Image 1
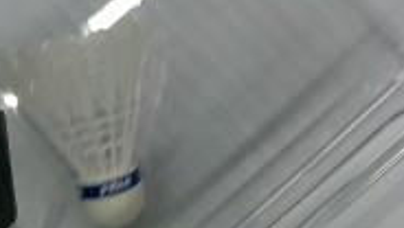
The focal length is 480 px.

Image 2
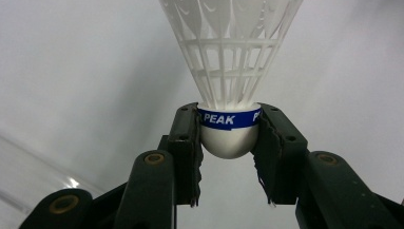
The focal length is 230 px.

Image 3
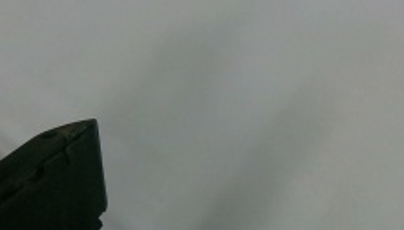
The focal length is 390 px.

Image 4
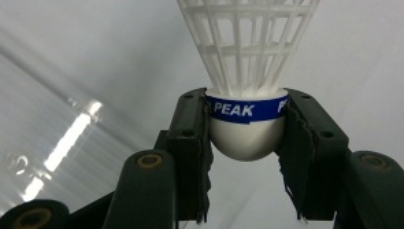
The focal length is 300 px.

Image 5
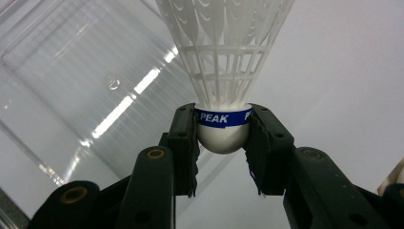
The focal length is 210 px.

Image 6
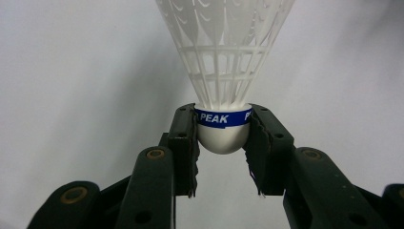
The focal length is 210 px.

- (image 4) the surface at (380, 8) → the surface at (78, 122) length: 26.2 cm.
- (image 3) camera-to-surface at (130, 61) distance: 27.9 cm.
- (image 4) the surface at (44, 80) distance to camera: 24.0 cm.
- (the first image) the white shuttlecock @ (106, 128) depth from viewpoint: 21.3 cm.
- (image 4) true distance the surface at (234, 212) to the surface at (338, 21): 17.6 cm.
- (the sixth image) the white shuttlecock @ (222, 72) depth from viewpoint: 6.8 cm.
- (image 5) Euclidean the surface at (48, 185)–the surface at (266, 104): 27.0 cm.
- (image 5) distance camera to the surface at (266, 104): 24.7 cm.
